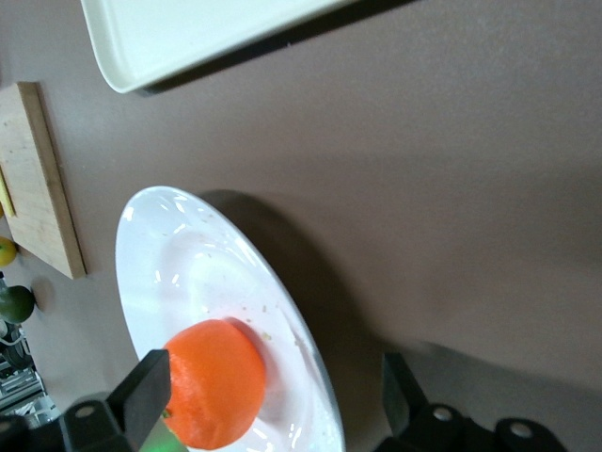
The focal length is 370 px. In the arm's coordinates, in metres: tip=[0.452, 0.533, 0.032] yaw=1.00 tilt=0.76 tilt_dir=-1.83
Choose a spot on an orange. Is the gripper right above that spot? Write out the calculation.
Orange: at (214, 382)
Where the gripper would land: (324, 327)
Gap right in the picture ≈ -0.041 m
Gap up in the picture ≈ -0.030 m
Picture right, in the arm's axes = (cos(yaw), sin(yaw)) = (cos(1.00), sin(1.00)) = (0.540, 0.841)
Picture up, in the arm's axes = (-sin(yaw), cos(yaw)) = (-0.841, 0.540)
Move = gap right × picture right + gap up × picture up = -0.041 × (0.540, 0.841) + (-0.030) × (-0.841, 0.540) = (0.003, -0.051) m
Goal = tip + move = (0.452, 0.533) + (0.003, -0.051) = (0.455, 0.482) m
Length of the move = √(0.003² + (-0.051)²) = 0.051 m
Lined up (within 0.02 m)? 0.051 ≥ 0.02, so no
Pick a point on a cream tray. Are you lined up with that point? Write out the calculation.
Cream tray: at (178, 38)
Where the gripper would land: (324, 327)
Gap right in the picture ≈ -0.096 m
Gap up in the picture ≈ 0.144 m
Picture right, in the arm's axes = (cos(yaw), sin(yaw)) = (cos(1.00), sin(1.00)) = (0.540, 0.841)
Picture up, in the arm's axes = (-sin(yaw), cos(yaw)) = (-0.841, 0.540)
Move = gap right × picture right + gap up × picture up = -0.096 × (0.540, 0.841) + 0.144 × (-0.841, 0.540) = (-0.173, -0.003) m
Goal = tip + move = (0.452, 0.533) + (-0.173, -0.003) = (0.279, 0.530) m
Length of the move = √((-0.173)² + (-0.003)²) = 0.173 m
Lined up (within 0.02 m)? 0.173 ≥ 0.02, so no
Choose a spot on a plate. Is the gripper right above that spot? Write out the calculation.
Plate: at (178, 273)
Where the gripper would land: (324, 327)
Gap right in the picture ≈ -0.115 m
Gap up in the picture ≈ 0.001 m
Picture right, in the arm's axes = (cos(yaw), sin(yaw)) = (cos(1.00), sin(1.00)) = (0.540, 0.841)
Picture up, in the arm's axes = (-sin(yaw), cos(yaw)) = (-0.841, 0.540)
Move = gap right × picture right + gap up × picture up = -0.115 × (0.540, 0.841) + 0.001 × (-0.841, 0.540) = (-0.063, -0.096) m
Goal = tip + move = (0.452, 0.533) + (-0.063, -0.096) = (0.389, 0.437) m
Length of the move = √((-0.063)² + (-0.096)²) = 0.115 m
Lined up (within 0.02 m)? 0.115 ≥ 0.02, so no
